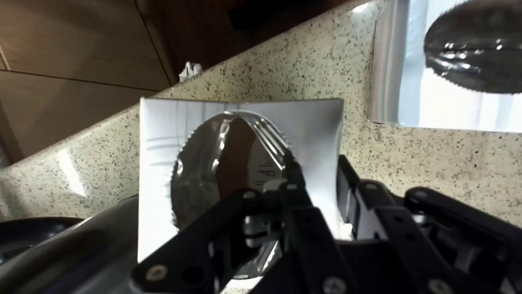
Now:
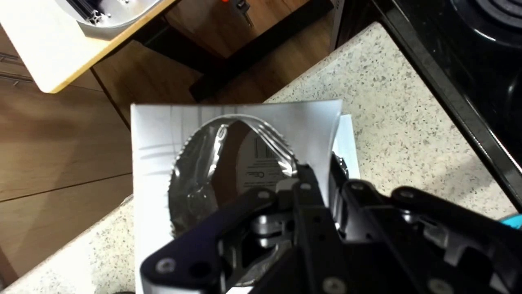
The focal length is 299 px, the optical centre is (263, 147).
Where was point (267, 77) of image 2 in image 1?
hidden
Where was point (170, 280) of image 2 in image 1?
on the gripper
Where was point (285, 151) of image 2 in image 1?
moved
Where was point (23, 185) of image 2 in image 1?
[39, 62]
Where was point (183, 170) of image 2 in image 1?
moved
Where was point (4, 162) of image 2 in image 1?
[20, 30]
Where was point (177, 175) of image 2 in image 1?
moved
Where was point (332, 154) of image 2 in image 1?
moved
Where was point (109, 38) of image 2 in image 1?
out of view
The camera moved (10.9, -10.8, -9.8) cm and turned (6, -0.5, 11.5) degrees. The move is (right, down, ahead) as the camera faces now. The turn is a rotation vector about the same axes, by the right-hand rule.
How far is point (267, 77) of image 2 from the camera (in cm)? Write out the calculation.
In image 1: hidden, so can't triangulate
Depth ≈ 129.8 cm
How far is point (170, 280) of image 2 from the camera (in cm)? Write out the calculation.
In image 1: it moves with the camera, so can't triangulate
Depth ≈ 7.9 cm
